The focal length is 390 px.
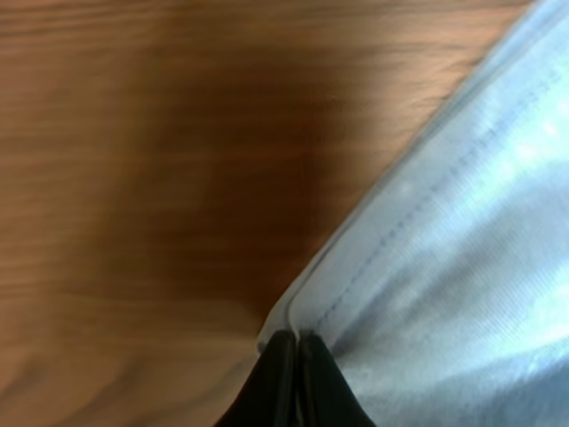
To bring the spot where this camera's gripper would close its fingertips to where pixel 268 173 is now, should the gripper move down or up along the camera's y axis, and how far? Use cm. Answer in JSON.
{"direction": "up", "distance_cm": 4.3}

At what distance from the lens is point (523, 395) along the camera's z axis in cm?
9.8

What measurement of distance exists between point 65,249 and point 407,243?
8.7cm

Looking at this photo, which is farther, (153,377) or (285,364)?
(153,377)

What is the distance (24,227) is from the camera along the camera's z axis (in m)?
0.10

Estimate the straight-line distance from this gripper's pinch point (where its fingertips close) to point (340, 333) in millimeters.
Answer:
13

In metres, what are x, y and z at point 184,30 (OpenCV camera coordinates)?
(-0.022, -0.041, 0.086)

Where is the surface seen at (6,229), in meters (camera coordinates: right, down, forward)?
(-0.072, 0.004, 0.102)

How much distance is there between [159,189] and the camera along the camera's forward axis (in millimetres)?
95

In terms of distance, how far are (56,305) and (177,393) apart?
0.133ft

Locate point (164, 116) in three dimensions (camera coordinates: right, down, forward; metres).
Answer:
(-0.028, -0.022, 0.091)

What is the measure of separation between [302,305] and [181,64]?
6.4 centimetres

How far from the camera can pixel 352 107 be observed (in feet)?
0.28

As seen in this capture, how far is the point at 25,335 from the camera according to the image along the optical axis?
109 mm

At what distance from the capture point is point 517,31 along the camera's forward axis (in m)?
0.08

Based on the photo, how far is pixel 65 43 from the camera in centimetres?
8.9

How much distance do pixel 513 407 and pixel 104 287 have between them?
11.3 centimetres

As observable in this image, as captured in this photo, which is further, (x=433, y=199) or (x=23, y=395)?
(x=23, y=395)

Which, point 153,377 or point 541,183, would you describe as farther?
point 153,377

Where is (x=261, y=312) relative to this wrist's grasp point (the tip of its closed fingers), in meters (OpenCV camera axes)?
(-0.009, -0.008, 0.005)

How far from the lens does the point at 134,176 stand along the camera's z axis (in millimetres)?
95

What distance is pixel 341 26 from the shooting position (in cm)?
8.2

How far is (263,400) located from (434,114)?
0.07 m

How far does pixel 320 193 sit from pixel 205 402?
0.07m

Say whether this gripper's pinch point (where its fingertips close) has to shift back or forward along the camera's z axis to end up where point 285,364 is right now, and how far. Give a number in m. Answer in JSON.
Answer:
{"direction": "back", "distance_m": 0.021}
